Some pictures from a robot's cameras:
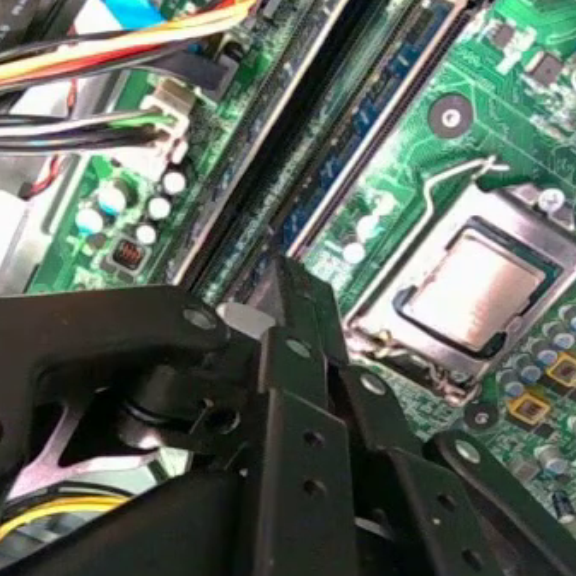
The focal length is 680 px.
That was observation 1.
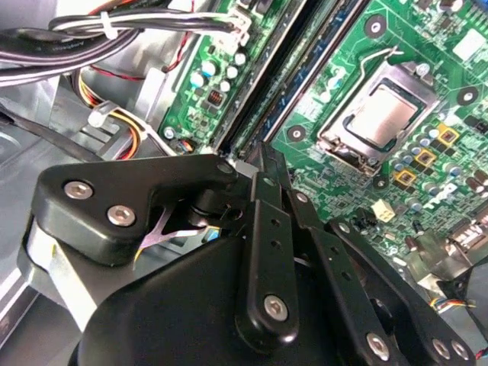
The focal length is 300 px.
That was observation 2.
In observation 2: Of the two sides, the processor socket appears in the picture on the right.
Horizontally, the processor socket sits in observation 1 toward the right.
